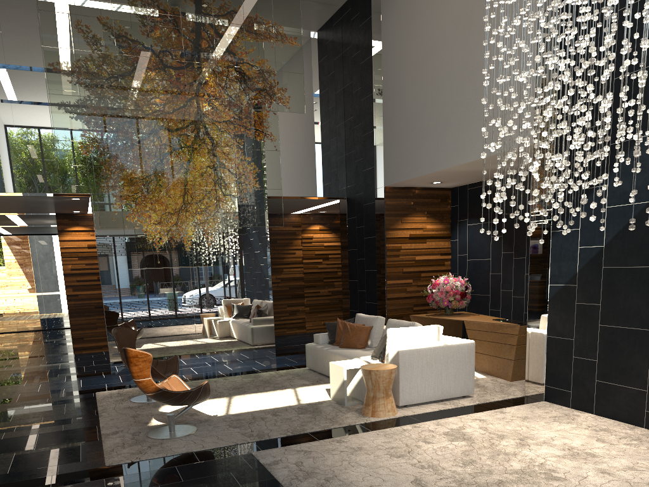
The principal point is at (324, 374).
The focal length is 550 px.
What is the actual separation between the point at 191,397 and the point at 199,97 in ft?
16.1

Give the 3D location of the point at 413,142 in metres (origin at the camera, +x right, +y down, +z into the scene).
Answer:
(1.29, -3.36, 7.89)

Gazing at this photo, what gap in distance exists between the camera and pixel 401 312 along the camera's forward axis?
928 cm

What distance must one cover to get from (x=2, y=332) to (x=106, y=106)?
36.4 feet

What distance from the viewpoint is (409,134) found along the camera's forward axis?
26.1 ft

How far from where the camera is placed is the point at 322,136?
9.63m

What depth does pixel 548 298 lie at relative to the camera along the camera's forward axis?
234 inches

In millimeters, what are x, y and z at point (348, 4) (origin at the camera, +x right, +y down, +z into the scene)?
(398, -6193, 9149)

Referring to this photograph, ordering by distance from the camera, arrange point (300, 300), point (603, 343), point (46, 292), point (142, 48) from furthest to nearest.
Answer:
point (46, 292) > point (300, 300) > point (142, 48) > point (603, 343)

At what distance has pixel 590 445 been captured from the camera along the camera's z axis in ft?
15.3

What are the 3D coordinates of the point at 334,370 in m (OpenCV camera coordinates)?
(0.12, -0.05, 6.41)

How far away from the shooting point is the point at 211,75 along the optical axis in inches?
310

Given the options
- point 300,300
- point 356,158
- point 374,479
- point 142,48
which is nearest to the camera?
point 374,479

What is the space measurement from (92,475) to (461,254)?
6953 millimetres

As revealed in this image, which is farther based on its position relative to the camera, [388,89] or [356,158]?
[356,158]

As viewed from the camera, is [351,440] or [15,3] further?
[15,3]

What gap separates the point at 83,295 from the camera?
1116cm

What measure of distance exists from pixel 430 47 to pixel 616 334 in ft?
15.4

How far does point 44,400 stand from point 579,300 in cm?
658

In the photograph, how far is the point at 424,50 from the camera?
7.41 metres

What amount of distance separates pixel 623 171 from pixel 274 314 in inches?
348

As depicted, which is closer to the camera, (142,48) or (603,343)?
(603,343)

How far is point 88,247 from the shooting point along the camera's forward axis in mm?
11053
